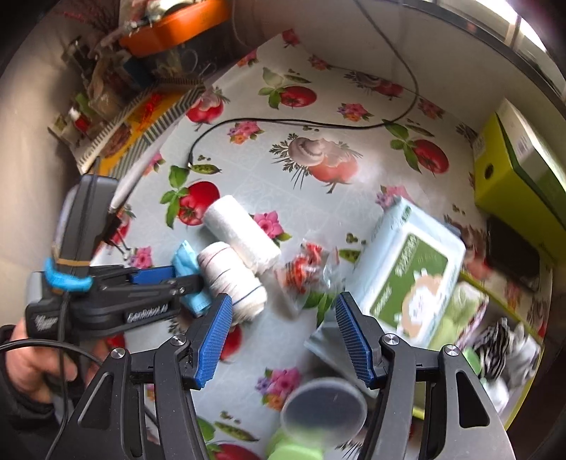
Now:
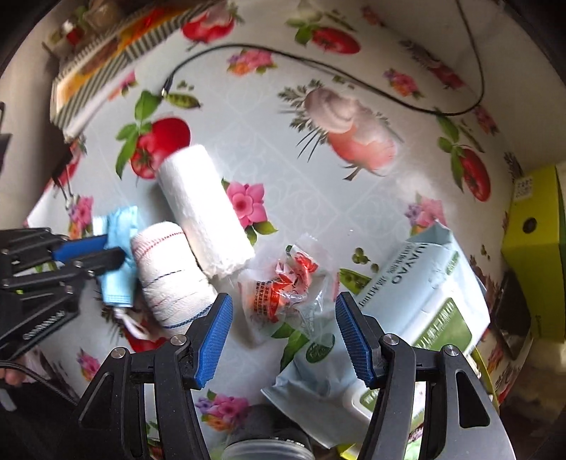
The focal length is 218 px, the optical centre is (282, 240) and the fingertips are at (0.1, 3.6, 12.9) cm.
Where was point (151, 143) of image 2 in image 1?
[191, 201]
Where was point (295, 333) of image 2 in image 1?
[322, 299]
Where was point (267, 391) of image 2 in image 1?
[308, 343]
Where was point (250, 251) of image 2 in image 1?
[278, 251]
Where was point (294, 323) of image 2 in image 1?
[317, 288]
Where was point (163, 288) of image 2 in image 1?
[225, 280]
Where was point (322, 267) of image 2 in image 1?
[325, 249]
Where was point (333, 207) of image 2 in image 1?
[324, 212]
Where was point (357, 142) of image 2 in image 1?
[329, 167]
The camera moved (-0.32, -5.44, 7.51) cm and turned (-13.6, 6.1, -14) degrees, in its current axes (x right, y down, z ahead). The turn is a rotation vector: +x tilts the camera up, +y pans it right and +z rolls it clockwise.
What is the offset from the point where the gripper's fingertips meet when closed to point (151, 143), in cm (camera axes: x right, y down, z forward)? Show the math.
In image 1: (191, 201)
Lens distortion: too large to triangulate
Depth ≈ 16.6 cm
Right of the camera ≈ -12.6 cm
Down from the camera ≈ -9.3 cm
From the fingertips = (right, down, depth) - fingertips = (-12.6, -9.3, 16.6) - (0.1, 3.6, 12.9) = (-12.7, -12.9, 3.7) cm
Would the fingertips close on that exact spot? no
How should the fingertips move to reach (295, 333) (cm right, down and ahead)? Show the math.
In image 1: (322, 299)
Lens distortion: small
Without the rotation = (322, 299) rotated by (13.6, -6.1, 14) degrees = (289, 251)
Disparity in y = 251 - 333 = -82 px
Pixels from centre = 251 - 240 = 11 px
Depth = (focal length * move down - pixels from centre * move ahead) / disparity = (218 * (-5.44) - 11 * 7.51) / (-82) = (-1185.92 - 82.61) / (-82) = -1268.53 / (-82) = 15.5 cm
Right of the camera ≈ 1.0 cm
Down from the camera ≈ 7.0 cm
From the fingertips = (right, down, depth) - fingertips = (1.0, 7.0, 15.5) - (0.1, 3.6, 12.9) = (0.9, 3.4, 2.6) cm
Would the fingertips close on that exact spot? no
